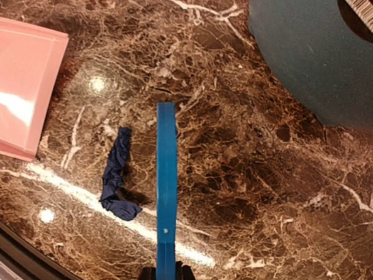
depth reading for the scrap located at (116,173)	218mm
depth reading for the brush handle located at (166,181)	88mm
the point at (245,63) distance from viewpoint	236mm
